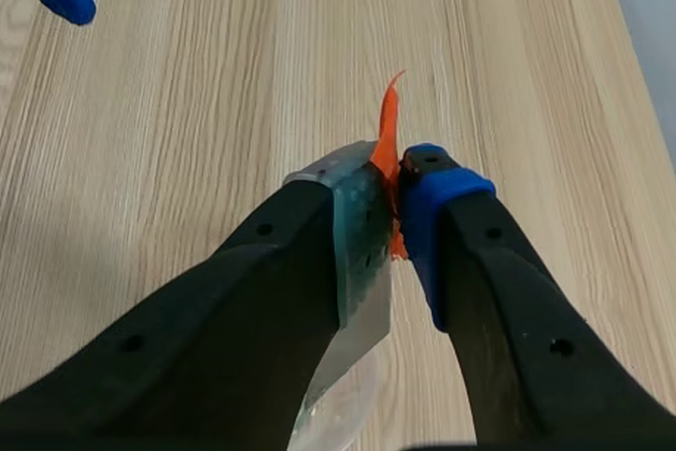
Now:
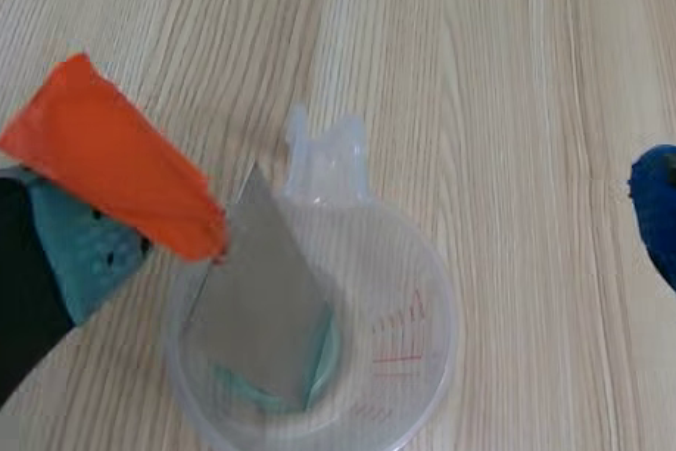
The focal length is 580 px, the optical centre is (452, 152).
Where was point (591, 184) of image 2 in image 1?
hidden
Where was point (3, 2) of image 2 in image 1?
[31, 161]
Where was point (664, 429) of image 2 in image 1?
hidden
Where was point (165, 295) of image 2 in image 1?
hidden
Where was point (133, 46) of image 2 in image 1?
[130, 180]
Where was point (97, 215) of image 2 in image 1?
on the gripper
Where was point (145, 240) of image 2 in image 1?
on the gripper
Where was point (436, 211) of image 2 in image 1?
hidden
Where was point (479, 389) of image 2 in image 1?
[417, 406]
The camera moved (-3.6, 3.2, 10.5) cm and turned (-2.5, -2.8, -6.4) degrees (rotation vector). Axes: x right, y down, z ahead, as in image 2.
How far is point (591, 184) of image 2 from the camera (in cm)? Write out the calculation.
Same point in image 1: hidden, so can't triangulate
Estimated depth ≈ 36.5 cm
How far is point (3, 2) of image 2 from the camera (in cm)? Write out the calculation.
Same point in image 1: (31, 161)
Lens distortion: too large to triangulate
Estimated depth ≈ 26.9 cm
